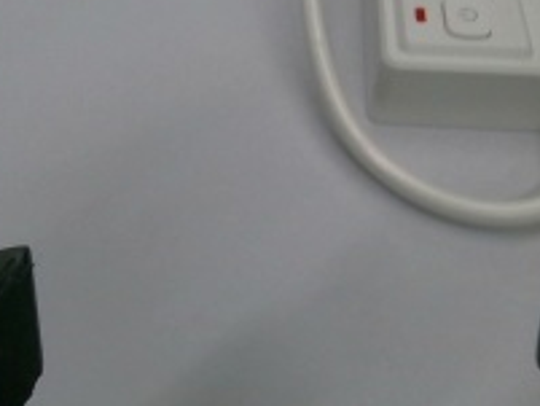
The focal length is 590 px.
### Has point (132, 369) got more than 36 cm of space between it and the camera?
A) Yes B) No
B

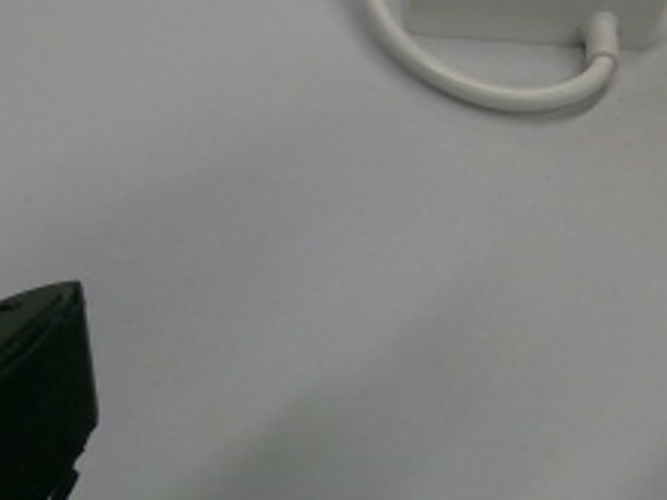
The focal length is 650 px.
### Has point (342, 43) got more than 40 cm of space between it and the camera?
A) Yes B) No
B

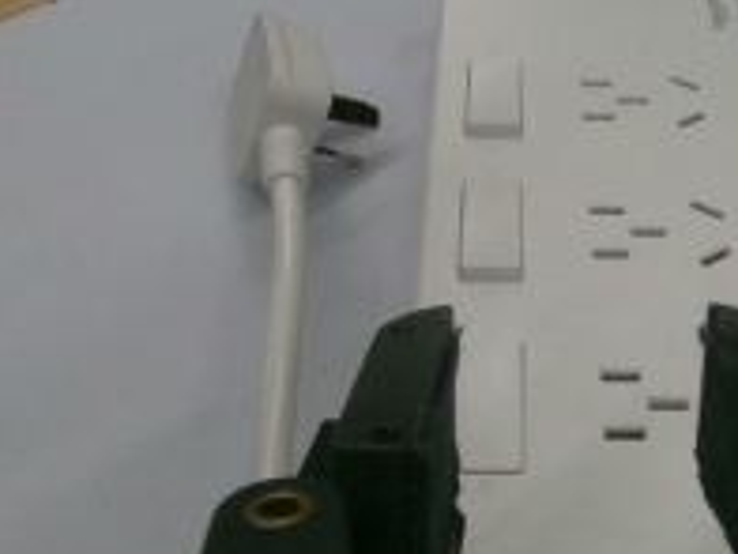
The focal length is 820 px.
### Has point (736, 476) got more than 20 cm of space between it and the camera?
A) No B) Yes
A

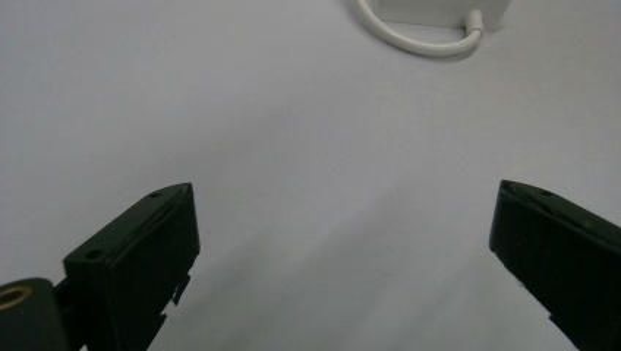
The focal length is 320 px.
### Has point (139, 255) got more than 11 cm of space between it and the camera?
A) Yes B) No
B

